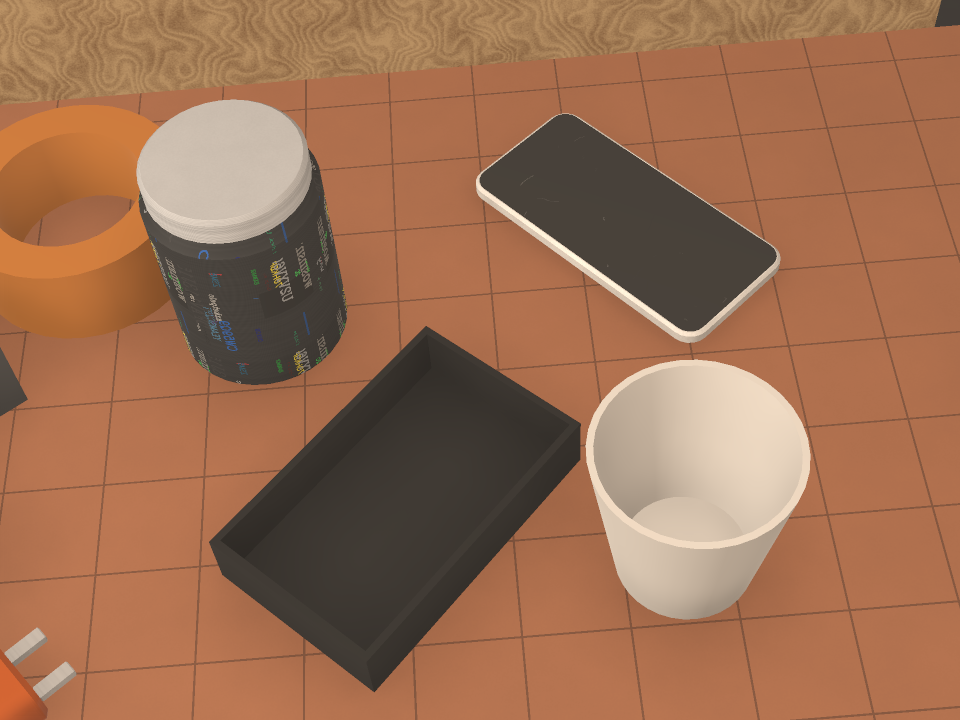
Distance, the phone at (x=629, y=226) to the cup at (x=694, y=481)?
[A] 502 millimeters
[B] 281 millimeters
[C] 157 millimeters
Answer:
C
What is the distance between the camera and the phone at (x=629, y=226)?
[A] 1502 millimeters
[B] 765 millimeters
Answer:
B
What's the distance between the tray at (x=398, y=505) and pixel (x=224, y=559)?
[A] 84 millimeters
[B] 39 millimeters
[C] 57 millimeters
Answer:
A
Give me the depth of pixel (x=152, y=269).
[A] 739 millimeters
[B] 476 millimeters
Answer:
A
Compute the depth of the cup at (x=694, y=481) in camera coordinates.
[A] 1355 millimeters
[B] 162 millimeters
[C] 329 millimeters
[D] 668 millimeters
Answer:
D
